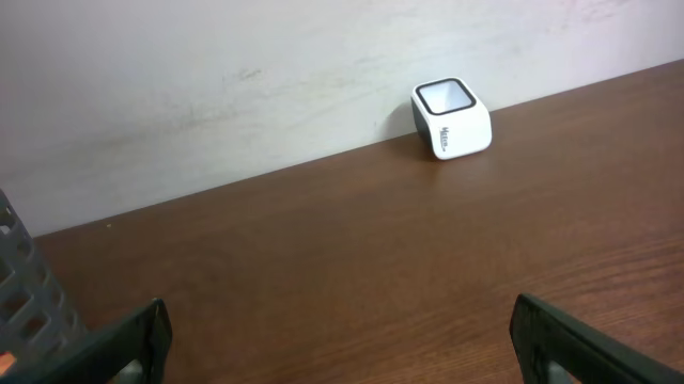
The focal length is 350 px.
- How much distance lies between the spot at pixel (455, 198) and the scanner at (452, 121), point to point? No need to be exact. Answer in a sentence.
- The 3D distance between the spot at pixel (455, 198) and the scanner at (452, 121) comes to 129 millimetres.
- The spot at pixel (30, 96) is how far from the camera? No need to be exact. Answer in a sentence.
- Along the camera's viewing axis, the spot at pixel (30, 96) is 526 millimetres out.
- What's the z-distance of the scanner at (452, 121) from the camera? No need to be exact. Answer in a sentence.
- The scanner at (452, 121) is at a depth of 497 millimetres.
- More than 200 millimetres between the camera and the spot at pixel (618, 153)? Write 1 for yes and 0 for no.
- 1
- Could you work out the distance between the spot at pixel (640, 52) and the spot at pixel (618, 153)? No need to be exact. Answer in a sentence.
- As the crow flies, the spot at pixel (640, 52) to the spot at pixel (618, 153) is 341 millimetres.
- What is the depth value of the spot at pixel (455, 198)? No need to be exact. Answer in a sentence.
- Looking through the camera, the spot at pixel (455, 198) is about 433 millimetres away.
